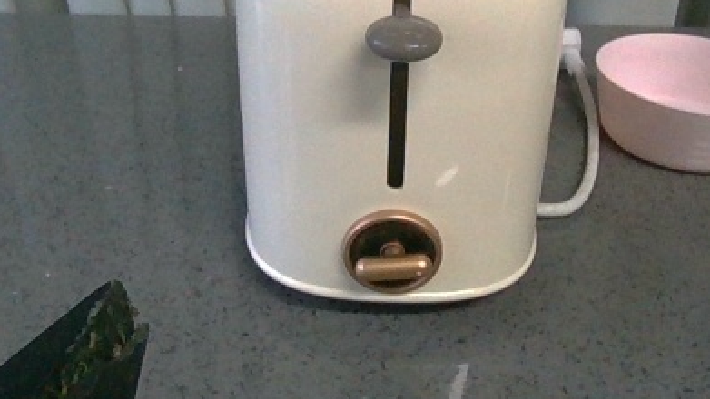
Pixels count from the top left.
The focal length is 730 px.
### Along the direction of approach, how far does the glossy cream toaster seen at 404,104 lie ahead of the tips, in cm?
About 14.7 centimeters along the axis.

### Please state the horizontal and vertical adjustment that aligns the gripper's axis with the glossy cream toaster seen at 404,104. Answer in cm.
The gripper should go 0.7 centimeters right and 4.6 centimeters down.

